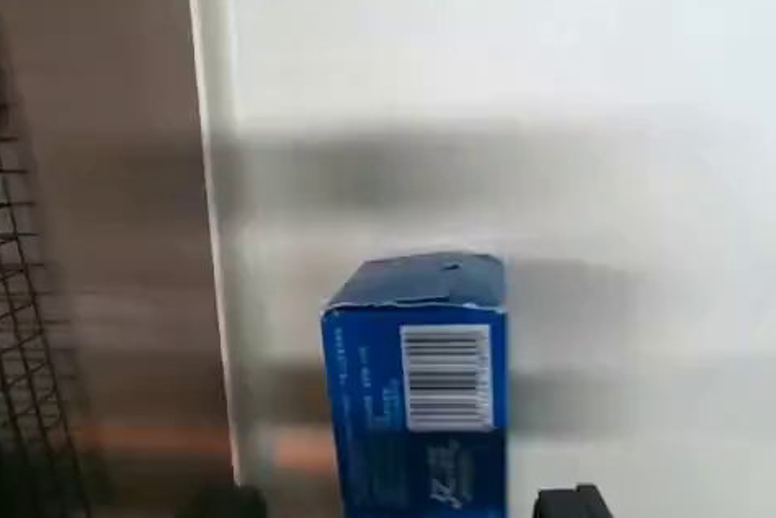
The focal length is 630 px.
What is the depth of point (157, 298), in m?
0.259
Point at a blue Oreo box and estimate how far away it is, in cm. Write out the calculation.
Position in the image: (423, 476)
Edge pixels: (337, 471), (505, 469)
Span in pixels = √((505 − 337)² + (471 − 469)²) = 168 px
True span ≈ 5.2 cm
Depth = focal length × true span ÷ span in pixels = 630 × 5.2 ÷ 168 = 19.5 cm
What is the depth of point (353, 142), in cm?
22.8
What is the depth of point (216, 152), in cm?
23.5
